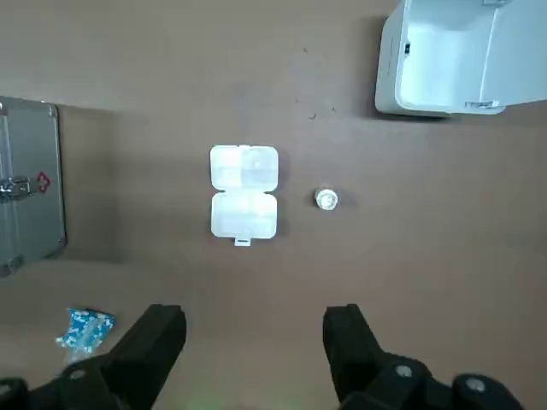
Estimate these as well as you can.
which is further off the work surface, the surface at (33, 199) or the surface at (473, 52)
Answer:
surface at (33, 199)
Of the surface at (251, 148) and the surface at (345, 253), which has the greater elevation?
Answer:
surface at (251, 148)
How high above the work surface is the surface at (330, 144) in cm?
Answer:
0.0
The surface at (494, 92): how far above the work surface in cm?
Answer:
10.2
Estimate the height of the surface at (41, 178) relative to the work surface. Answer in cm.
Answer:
5.8
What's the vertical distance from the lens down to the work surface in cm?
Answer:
56.1
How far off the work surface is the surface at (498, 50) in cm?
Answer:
8.4
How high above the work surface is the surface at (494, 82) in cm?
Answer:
9.8
